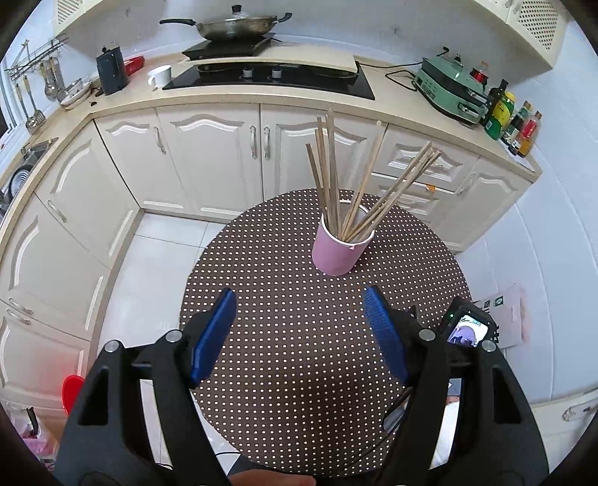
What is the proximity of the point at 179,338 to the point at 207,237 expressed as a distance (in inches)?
46.47

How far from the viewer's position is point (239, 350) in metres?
0.304

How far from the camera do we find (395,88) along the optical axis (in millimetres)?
724

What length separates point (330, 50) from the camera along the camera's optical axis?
708 millimetres

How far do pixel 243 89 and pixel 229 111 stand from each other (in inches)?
3.46

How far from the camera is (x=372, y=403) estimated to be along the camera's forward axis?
0.270 m

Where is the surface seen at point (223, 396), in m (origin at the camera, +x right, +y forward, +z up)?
(-0.113, 0.261, -0.243)

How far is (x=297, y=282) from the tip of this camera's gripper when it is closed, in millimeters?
249

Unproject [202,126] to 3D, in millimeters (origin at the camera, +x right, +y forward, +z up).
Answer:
(-337, 686, 360)

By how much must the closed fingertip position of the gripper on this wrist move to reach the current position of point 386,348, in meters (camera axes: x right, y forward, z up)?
(0.033, -0.055, -0.010)

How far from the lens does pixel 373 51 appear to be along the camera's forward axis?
2.692 feet

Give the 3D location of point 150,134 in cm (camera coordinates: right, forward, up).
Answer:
(-58.7, 70.3, 37.8)

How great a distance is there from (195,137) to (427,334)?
2.854 ft

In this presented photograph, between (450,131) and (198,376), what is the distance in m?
0.842

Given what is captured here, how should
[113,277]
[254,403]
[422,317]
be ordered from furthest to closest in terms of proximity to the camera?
[113,277]
[422,317]
[254,403]

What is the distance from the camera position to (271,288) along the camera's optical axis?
36.4 cm

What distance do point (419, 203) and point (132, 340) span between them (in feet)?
4.901

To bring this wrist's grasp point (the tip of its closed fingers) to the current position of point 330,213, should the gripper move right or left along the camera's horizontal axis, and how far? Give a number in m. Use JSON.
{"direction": "right", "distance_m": 0.041}

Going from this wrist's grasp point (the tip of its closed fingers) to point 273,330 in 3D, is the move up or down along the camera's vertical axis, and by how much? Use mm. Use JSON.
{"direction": "down", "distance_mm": 116}

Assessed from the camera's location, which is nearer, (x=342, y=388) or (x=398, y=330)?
(x=398, y=330)

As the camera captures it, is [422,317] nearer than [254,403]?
No

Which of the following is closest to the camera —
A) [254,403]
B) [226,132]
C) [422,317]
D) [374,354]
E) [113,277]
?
[254,403]

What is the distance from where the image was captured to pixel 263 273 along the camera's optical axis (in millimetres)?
378

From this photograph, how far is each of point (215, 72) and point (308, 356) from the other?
0.923 metres

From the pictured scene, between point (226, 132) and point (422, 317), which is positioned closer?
point (422, 317)

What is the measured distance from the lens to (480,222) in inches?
36.43

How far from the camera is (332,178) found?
12.15 inches
